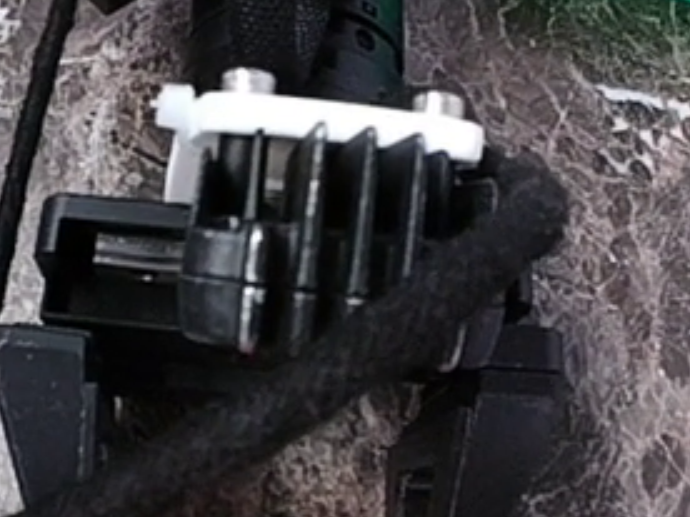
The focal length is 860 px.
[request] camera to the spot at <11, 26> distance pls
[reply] ~27.9 cm.
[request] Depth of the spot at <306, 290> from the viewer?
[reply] ~8.6 cm.
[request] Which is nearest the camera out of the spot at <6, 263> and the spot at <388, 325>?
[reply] The spot at <388, 325>.
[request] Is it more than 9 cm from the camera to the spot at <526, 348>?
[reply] Yes.
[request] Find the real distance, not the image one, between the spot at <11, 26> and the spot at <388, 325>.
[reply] ~24.9 cm.
